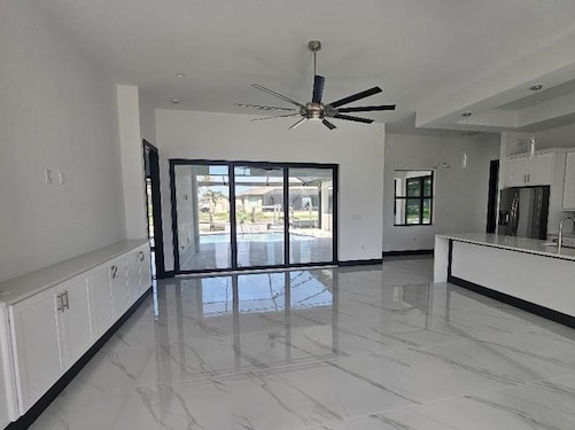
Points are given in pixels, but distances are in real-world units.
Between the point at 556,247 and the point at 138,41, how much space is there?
18.0 ft

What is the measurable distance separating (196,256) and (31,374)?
469 centimetres

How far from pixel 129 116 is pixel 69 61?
141cm

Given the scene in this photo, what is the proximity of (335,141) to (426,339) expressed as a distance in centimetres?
475

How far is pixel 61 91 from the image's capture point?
339cm

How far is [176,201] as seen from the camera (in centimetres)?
638

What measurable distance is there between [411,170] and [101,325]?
7.52 meters

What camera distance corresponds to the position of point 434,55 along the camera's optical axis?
3804mm

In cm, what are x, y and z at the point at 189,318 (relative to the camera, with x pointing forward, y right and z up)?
(402, -120, -130)

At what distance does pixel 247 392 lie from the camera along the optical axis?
2.37 metres

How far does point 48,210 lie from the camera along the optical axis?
9.82 ft

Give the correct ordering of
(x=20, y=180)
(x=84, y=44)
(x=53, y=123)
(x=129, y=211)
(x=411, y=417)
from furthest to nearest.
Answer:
(x=129, y=211) > (x=84, y=44) > (x=53, y=123) > (x=20, y=180) > (x=411, y=417)

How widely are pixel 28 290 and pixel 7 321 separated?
242 mm

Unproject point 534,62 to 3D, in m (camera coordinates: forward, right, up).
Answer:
(3.60, 2.88, 1.76)

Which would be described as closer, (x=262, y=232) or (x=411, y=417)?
(x=411, y=417)

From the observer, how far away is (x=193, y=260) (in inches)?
263

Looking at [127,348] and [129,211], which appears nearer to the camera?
[127,348]

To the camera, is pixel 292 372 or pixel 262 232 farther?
pixel 262 232

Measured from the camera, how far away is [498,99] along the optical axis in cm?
429

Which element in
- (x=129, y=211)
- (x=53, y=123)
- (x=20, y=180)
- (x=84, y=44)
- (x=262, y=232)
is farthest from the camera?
(x=262, y=232)

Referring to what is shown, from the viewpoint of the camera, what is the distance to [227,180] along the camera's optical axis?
21.6 ft

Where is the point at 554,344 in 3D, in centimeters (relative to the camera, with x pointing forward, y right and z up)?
(293, 270, -131)

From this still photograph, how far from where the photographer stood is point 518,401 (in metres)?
2.08
